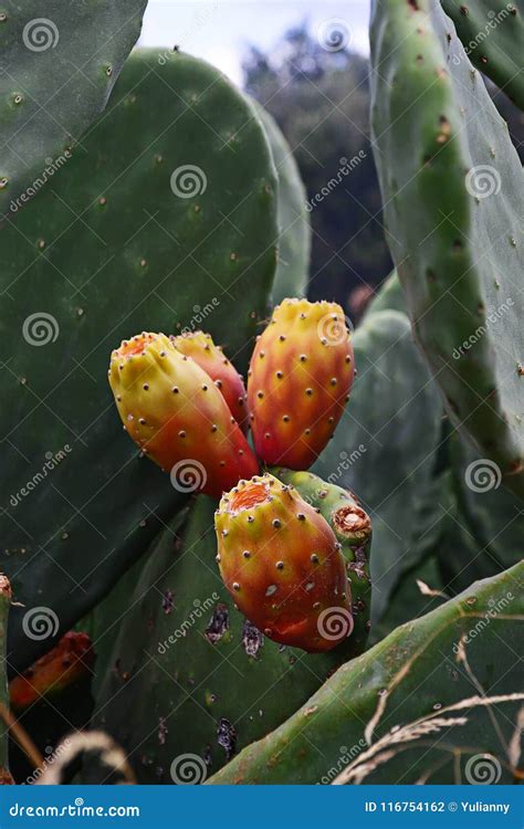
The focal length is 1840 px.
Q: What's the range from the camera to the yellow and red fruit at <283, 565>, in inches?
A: around 28 inches
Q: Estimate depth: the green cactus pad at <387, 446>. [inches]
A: around 39 inches
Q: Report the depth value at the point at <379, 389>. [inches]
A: around 40 inches
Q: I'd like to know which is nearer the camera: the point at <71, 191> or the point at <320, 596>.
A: the point at <320, 596>
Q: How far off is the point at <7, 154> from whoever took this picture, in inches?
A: around 30 inches
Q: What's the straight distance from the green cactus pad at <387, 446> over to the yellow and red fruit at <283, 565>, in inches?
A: around 12 inches
